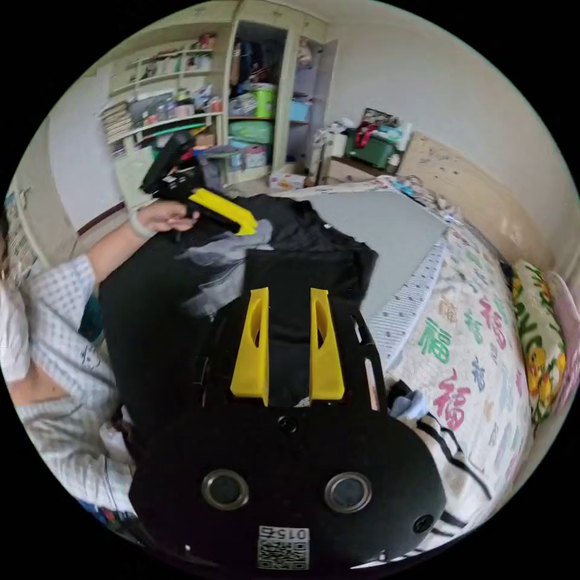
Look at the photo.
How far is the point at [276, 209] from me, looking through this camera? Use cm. The point at [276, 209] sits about 52.4 cm away.
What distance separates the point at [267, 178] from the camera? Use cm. 211.5 cm.
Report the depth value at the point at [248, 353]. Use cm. The depth is 7.3 cm.
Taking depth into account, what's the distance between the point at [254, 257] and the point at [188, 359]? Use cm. About 24.2 cm apart.
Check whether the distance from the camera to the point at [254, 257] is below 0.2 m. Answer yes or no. no
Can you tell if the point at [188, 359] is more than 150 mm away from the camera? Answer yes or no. yes
